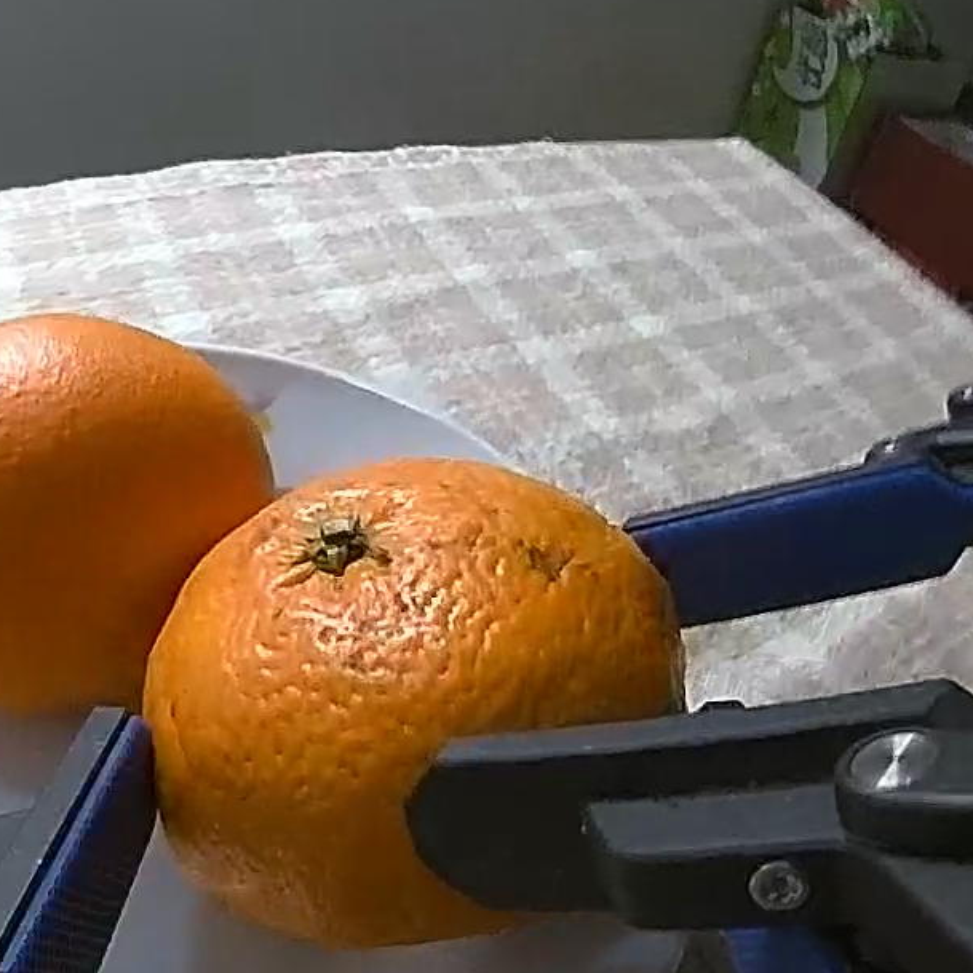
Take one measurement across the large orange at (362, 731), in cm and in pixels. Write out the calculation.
Actual size ≈ 6.5 cm
Endpoints: (227, 903), (553, 489)
Size in pixels = √((553 − 227)² + (903 − 489)²) = 527 px
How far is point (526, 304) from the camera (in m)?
0.302
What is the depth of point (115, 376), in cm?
14.4
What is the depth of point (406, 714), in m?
0.100
